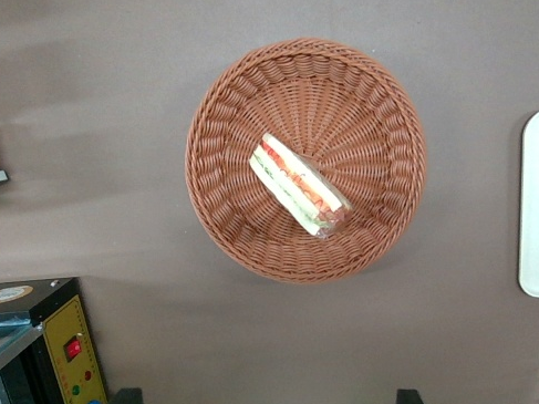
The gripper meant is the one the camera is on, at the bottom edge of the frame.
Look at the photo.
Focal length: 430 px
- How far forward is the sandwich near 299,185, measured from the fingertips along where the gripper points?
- I'd say 13.4 in.
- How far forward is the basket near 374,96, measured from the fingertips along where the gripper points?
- I'd say 15.3 in.
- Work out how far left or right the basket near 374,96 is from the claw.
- Just about 3.9 in right.
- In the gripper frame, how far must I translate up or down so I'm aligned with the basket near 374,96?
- The up/down move of the end effector in its own frame that lines it up with the basket near 374,96 is 7.3 in up.
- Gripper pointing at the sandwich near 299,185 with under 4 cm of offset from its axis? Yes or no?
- No.
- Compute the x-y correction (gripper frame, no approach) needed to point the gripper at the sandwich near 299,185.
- It's 0.3 in right and 3.1 in up in the gripper's frame.
